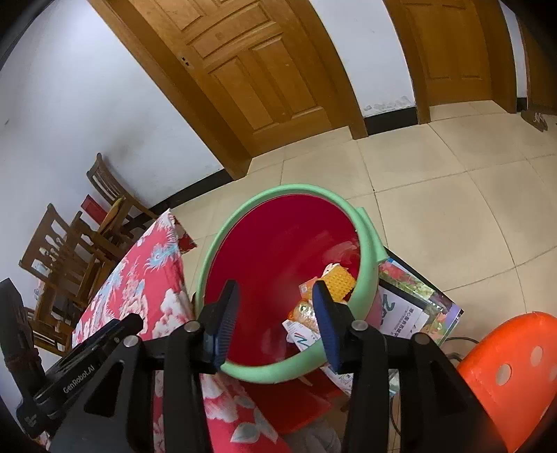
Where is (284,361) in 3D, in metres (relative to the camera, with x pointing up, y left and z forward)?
(-0.108, -0.007, 0.154)

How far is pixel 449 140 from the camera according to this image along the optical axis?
801mm

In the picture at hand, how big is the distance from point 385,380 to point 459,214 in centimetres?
89.1

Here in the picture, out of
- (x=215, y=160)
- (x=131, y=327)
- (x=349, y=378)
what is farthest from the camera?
(x=215, y=160)

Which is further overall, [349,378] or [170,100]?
[170,100]

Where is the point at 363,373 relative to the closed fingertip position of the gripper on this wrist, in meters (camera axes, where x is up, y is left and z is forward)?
(-0.008, -0.026, -0.077)

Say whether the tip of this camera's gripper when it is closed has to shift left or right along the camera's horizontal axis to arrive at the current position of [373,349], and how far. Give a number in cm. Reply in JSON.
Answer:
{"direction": "right", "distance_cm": 3.3}

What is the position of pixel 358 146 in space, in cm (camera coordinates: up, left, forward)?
(48.9, -47.9, 111.5)

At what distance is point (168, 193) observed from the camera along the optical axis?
174.3 cm

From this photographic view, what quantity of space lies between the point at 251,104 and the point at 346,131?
0.66m

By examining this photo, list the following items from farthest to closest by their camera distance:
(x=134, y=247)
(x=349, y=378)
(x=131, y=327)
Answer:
(x=134, y=247) → (x=349, y=378) → (x=131, y=327)

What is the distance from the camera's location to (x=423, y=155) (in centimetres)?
84.6

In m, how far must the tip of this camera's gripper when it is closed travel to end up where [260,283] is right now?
0.27

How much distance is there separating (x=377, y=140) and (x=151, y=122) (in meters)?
1.49

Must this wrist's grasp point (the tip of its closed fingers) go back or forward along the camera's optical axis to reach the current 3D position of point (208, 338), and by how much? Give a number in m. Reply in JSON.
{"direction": "back", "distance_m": 0.056}

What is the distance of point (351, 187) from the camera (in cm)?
97.2

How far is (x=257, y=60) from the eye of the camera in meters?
1.00

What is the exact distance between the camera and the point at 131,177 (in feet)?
5.21

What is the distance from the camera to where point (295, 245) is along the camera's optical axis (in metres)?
0.37

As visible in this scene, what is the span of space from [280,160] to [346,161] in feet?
1.63

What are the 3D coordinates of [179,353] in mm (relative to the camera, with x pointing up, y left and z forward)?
(-43, 34, 61)

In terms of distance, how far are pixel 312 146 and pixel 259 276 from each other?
117.6 cm

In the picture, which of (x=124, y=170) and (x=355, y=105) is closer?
(x=355, y=105)

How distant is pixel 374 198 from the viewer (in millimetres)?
872

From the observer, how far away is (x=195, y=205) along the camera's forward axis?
166.7cm

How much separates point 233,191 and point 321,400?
1.39 m

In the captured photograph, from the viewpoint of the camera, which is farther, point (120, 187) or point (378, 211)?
point (120, 187)
